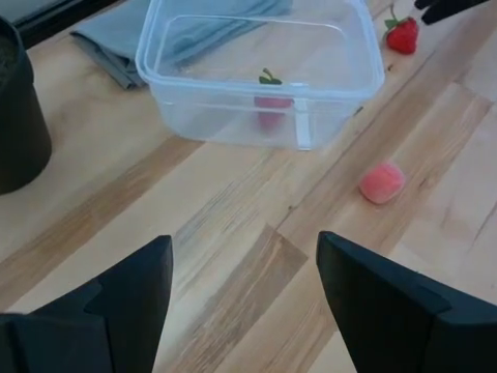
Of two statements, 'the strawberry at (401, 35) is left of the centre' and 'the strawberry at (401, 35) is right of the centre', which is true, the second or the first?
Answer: the second
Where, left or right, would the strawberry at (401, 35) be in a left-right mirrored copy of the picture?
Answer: left
